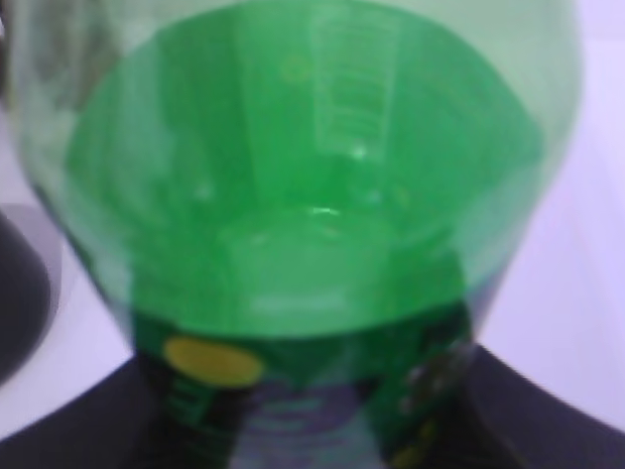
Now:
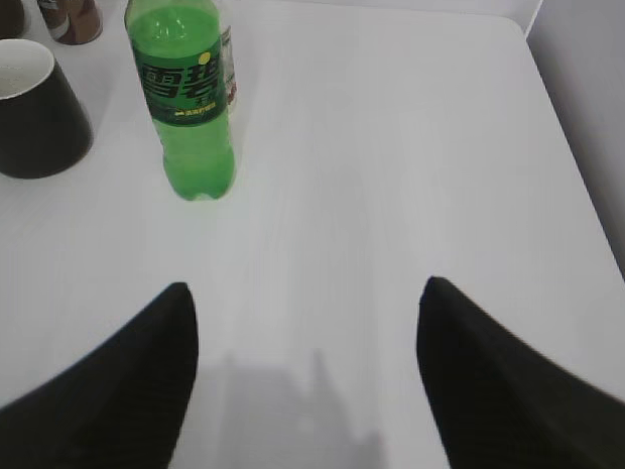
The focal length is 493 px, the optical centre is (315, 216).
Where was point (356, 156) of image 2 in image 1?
out of view
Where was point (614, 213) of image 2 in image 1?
out of view
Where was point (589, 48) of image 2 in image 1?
out of view
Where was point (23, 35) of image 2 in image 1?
out of view
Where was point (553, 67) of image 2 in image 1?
out of view
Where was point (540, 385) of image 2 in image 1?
on the gripper
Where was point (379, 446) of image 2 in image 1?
out of view
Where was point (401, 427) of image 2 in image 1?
out of view
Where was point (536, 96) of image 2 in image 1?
out of view
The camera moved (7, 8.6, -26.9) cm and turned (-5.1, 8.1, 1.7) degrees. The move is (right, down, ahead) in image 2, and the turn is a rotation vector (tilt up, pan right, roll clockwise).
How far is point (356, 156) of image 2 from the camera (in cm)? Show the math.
In image 1: out of view, so can't triangulate
Estimated depth ≈ 44.9 cm
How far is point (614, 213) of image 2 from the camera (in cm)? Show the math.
In image 1: out of view, so can't triangulate
Estimated depth ≈ 45.3 cm
